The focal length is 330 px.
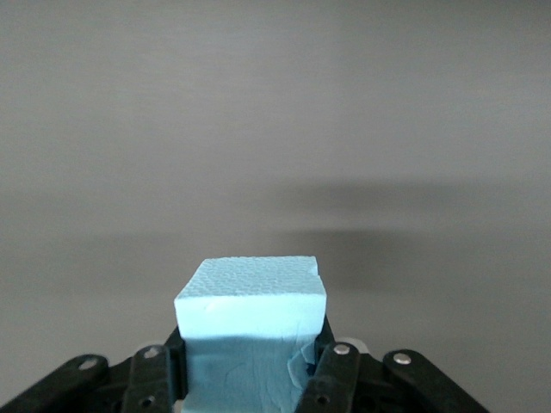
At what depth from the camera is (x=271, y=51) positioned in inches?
12.42

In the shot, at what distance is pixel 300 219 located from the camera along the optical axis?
356mm

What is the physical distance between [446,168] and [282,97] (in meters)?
0.181

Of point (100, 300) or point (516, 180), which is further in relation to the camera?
point (100, 300)

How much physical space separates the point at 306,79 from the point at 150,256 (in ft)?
0.824

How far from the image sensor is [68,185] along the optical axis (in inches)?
13.87

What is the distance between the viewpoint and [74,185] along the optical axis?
13.87 inches

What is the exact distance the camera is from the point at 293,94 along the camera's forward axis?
0.325 meters

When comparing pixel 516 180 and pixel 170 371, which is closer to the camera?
pixel 170 371

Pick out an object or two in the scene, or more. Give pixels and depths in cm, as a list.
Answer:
- blue block (251, 302): 12.8 cm

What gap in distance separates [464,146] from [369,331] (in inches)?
8.96

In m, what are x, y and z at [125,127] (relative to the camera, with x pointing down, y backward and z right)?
(-0.084, -0.336, -0.155)

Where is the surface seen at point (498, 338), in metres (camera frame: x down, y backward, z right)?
(0.150, -0.386, 0.258)

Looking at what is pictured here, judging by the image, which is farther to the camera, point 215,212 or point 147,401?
point 215,212

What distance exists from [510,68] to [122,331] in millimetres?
500

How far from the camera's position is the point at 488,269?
0.366 meters

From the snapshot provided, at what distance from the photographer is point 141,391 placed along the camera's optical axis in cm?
8.8

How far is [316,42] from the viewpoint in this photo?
0.313 m
